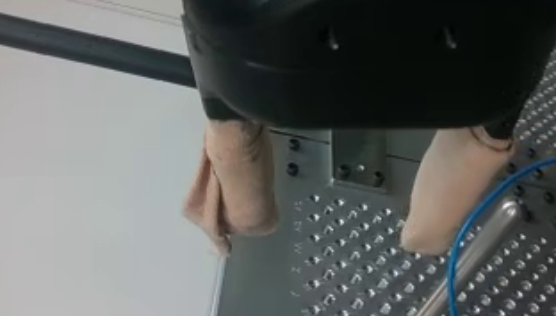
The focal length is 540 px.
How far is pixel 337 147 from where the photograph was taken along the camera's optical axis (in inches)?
18.45

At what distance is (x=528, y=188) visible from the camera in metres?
0.493

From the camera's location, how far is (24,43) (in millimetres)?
545

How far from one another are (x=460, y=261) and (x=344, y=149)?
0.220m

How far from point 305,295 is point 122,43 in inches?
13.15

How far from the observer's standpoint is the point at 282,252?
1.255 ft

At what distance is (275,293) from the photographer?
35.7 centimetres

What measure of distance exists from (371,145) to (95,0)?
1.324m

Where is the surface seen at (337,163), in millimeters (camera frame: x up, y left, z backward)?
(-4, -50, -453)

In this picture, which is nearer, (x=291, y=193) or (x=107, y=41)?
(x=291, y=193)

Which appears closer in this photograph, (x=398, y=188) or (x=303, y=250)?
(x=303, y=250)

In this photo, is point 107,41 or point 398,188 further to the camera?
point 107,41

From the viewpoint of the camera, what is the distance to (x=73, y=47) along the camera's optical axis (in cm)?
55.0

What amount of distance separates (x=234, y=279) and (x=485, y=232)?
0.576 ft

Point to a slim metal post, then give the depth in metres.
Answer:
(448, 290), 0.262 metres

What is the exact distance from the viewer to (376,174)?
45.1cm

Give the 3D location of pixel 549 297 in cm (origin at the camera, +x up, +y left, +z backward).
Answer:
(-10.8, -21.0, -40.4)

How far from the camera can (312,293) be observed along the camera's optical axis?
0.363m
